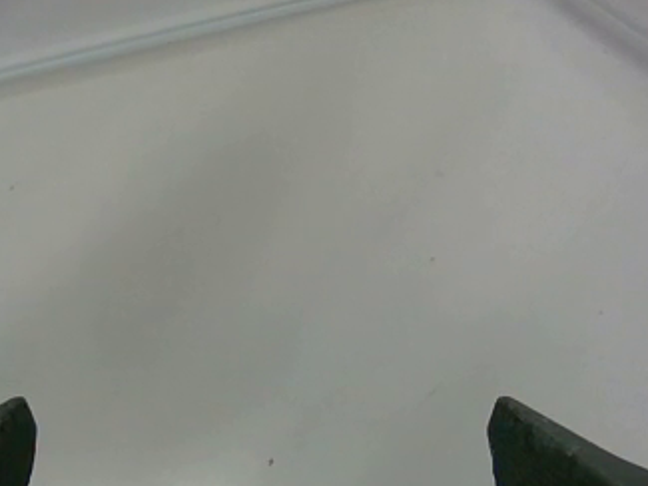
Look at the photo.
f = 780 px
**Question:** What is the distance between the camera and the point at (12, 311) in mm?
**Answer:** ~418 millimetres

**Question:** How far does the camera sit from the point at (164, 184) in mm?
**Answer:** ~453 millimetres

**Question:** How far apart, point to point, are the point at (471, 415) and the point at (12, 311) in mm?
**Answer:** ~251 millimetres

